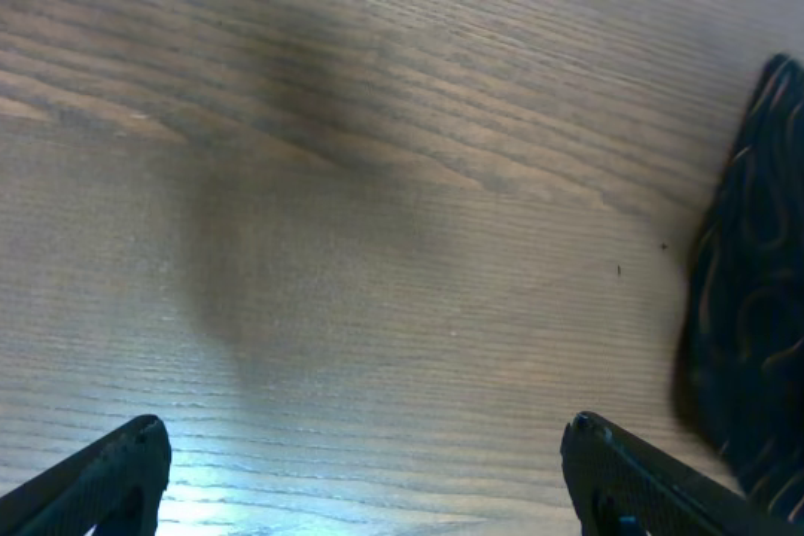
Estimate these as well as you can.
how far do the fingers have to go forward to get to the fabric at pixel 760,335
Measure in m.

0.192 meters.

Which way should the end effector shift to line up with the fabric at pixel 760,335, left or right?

I'm going with right.

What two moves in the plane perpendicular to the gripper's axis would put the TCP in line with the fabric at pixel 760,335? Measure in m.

You'd move 0.256 meters to the right and 0.105 meters down.

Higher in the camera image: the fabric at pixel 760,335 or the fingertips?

The fabric at pixel 760,335 is higher in the camera image.

